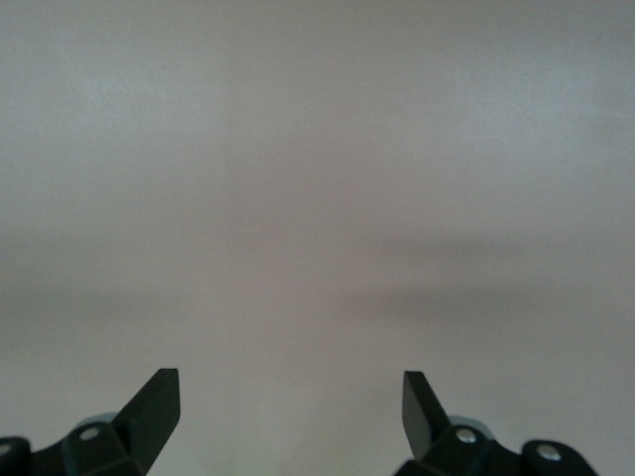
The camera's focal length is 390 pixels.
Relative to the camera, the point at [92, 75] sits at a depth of 468 mm.
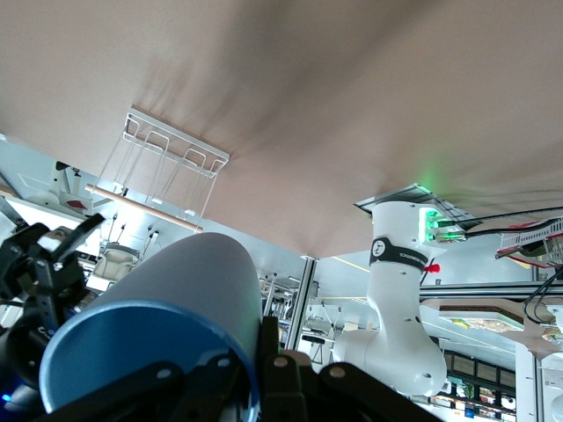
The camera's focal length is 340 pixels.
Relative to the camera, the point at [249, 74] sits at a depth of 522 mm.
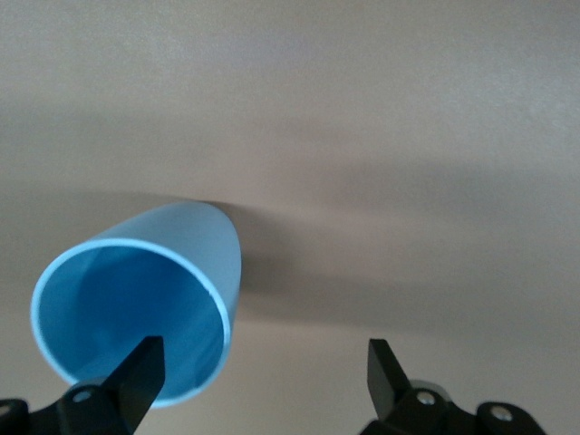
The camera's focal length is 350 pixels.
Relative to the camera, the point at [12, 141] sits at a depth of 218 mm.
